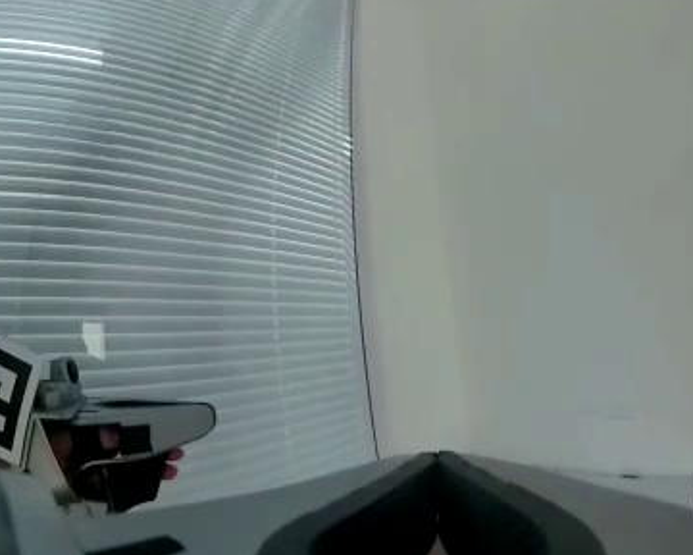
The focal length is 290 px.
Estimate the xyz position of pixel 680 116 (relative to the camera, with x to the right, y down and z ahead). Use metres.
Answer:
(0.603, -0.357, 0.294)

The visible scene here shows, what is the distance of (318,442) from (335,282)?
0.29m

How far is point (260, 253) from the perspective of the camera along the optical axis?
51.8 cm

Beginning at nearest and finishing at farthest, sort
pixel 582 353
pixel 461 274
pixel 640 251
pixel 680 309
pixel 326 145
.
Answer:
pixel 680 309, pixel 640 251, pixel 582 353, pixel 326 145, pixel 461 274

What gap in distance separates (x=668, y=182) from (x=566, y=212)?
0.720 ft

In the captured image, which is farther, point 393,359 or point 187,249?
point 393,359

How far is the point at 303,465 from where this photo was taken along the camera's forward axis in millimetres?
447

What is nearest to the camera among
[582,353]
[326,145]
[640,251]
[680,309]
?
[680,309]

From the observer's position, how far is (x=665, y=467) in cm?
25.0

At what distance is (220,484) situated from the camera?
379mm

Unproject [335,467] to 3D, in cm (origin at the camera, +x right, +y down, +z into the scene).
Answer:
(-3.6, 33.6, 47.0)

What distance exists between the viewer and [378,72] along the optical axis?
0.78 meters

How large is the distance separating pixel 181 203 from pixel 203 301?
0.526ft

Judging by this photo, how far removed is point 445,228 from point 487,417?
1.697 feet

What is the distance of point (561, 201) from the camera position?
1.659 ft

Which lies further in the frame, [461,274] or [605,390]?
[461,274]

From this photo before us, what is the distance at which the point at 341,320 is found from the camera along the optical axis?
0.56 m

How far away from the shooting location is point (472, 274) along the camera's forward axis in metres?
0.68

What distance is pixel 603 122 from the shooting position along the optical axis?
1.417 ft

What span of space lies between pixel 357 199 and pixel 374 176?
89 mm

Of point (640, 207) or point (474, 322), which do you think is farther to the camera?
point (474, 322)

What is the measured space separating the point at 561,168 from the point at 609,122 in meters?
0.15

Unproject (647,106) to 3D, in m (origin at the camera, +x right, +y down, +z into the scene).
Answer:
(0.569, -0.388, 0.350)
